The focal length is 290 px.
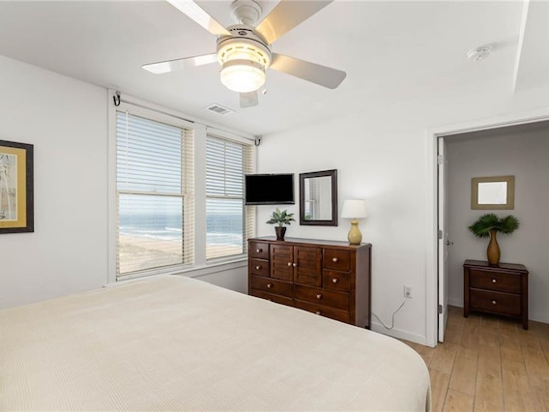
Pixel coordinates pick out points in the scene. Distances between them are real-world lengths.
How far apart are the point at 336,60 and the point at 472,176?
3.00m

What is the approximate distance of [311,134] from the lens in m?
3.74

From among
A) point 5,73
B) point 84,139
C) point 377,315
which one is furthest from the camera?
point 377,315

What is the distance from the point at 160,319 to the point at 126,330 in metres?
0.18

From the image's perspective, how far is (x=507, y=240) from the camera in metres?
3.76

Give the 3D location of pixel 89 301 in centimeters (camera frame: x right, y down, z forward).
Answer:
(-116, 59, 178)

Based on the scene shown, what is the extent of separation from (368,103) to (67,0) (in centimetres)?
259

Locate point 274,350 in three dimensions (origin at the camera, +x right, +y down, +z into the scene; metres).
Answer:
(0.00, 0.59, 1.18)

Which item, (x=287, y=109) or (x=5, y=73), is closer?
(x=5, y=73)

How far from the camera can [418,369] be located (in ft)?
3.73

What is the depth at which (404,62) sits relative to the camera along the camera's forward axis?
7.18 ft

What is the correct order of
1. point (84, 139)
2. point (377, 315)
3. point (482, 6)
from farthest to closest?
point (377, 315) → point (84, 139) → point (482, 6)

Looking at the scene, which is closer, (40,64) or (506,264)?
(40,64)

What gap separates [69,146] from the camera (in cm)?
243

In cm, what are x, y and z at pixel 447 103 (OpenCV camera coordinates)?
(166, -99, 278)

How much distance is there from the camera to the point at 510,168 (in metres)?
3.73

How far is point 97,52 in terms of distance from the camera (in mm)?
2046

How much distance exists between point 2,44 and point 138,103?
108 centimetres

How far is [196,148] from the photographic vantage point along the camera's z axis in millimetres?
3496

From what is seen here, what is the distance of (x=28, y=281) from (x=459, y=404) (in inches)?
129

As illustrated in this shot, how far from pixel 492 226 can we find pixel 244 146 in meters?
3.44

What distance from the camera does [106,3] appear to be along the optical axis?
1.56 meters

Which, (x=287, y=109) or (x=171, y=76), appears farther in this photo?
(x=287, y=109)
